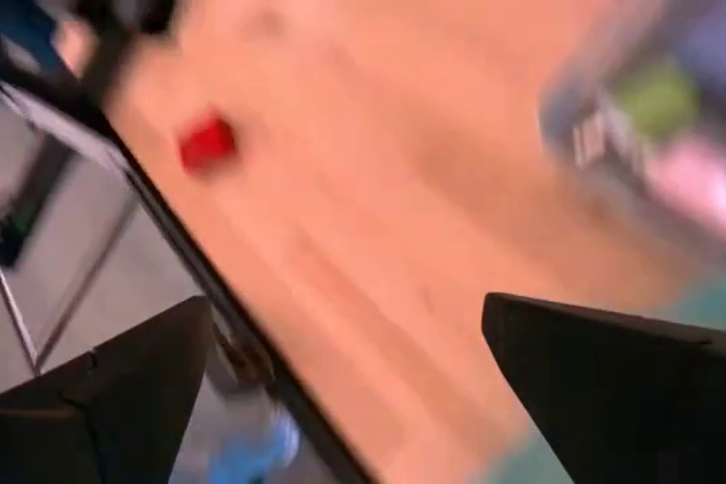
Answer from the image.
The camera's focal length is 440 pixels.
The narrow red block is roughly 4 cm across.
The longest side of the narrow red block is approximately 6 cm.
